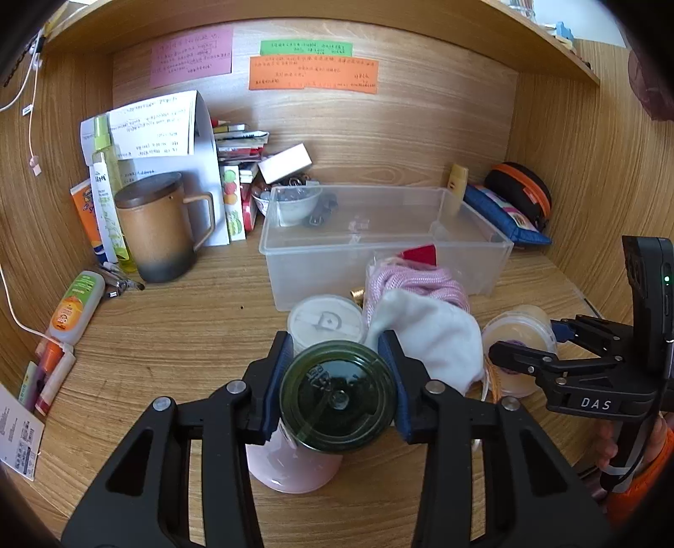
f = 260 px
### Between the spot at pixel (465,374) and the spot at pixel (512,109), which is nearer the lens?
the spot at pixel (465,374)

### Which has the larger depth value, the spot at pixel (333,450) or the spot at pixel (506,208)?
the spot at pixel (506,208)

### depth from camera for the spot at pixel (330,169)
approx. 42.7 centimeters

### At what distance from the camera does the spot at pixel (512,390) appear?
approx. 15.7 centimeters

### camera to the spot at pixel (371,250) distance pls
approx. 21.5 centimeters

